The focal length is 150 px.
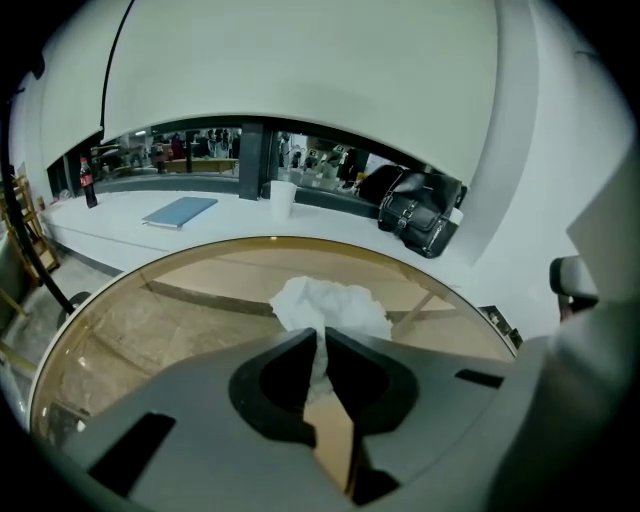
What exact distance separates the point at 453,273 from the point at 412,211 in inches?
10.88

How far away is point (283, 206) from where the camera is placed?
43.1 centimetres

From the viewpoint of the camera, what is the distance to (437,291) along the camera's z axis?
23.2 centimetres

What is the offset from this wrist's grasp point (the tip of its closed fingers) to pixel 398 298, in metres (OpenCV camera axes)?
(0.118, 0.015, 0.113)

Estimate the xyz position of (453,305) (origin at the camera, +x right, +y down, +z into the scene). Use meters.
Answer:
(0.241, 0.090, 0.215)

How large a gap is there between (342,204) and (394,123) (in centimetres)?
36.0

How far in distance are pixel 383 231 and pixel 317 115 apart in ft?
1.510

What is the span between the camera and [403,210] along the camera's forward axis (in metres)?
0.468

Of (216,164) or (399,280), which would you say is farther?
(216,164)

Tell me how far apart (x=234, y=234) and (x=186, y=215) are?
183mm

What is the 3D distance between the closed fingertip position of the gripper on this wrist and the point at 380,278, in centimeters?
16.6

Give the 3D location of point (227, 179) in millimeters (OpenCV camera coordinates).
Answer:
(-379, -313, 523)

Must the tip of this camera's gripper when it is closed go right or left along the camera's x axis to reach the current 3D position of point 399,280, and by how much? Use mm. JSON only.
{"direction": "right", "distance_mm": 134}

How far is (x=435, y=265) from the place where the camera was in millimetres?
446

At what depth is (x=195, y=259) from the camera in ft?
0.565

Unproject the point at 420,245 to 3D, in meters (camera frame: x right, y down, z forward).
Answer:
(0.339, -0.035, 0.457)

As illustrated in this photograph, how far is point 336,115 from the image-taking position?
0.346 m

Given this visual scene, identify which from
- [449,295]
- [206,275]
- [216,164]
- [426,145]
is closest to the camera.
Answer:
[206,275]

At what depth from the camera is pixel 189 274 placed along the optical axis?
0.165 metres

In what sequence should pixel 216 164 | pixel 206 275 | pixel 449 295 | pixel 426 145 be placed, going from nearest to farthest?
1. pixel 206 275
2. pixel 449 295
3. pixel 426 145
4. pixel 216 164

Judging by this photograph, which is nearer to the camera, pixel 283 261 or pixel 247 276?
pixel 247 276

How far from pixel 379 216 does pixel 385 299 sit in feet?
1.465

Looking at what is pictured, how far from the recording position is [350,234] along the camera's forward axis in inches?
18.61

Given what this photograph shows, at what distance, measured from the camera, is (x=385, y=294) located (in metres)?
0.227

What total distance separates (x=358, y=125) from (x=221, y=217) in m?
0.490
